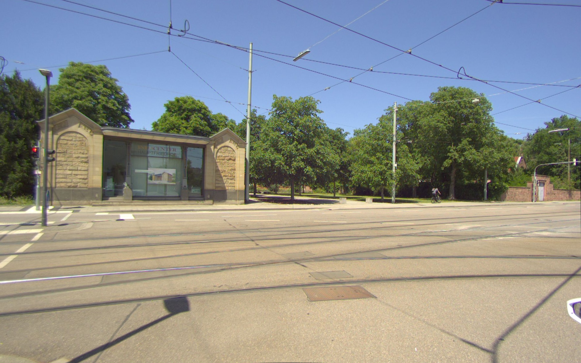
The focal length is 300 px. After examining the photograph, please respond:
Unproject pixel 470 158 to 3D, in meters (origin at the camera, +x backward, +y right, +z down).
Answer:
(-34.29, 20.45, -2.84)

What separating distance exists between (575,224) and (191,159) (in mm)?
24478

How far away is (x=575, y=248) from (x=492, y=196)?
124ft

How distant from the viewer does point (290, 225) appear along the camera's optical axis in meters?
10.8

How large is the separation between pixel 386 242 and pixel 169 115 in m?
34.2

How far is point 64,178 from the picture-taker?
55.7ft

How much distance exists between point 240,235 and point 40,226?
5.96 metres

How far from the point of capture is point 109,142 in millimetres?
22160

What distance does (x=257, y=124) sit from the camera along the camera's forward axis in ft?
108

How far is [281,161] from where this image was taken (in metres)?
23.1

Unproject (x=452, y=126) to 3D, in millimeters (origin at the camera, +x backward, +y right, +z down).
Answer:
(-39363, 21081, -7300)

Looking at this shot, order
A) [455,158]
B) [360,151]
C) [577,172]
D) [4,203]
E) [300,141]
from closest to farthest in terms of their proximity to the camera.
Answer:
[4,203] < [300,141] < [360,151] < [455,158] < [577,172]

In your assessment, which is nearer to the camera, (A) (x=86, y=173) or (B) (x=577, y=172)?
(A) (x=86, y=173)

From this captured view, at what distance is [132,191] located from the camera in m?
19.3

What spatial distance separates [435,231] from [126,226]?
10.3 meters

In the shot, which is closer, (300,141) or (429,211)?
(429,211)

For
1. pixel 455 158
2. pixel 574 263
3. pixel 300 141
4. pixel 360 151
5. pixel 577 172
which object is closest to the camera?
pixel 574 263

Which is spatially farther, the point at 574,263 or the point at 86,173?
the point at 86,173

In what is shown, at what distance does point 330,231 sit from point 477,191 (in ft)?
133

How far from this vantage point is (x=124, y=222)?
33.7 ft

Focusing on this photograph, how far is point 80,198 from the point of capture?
1733 cm

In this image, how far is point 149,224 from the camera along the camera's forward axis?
1000 cm

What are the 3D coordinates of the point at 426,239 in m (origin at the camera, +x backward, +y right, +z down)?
(-8.57, 3.85, 1.55)
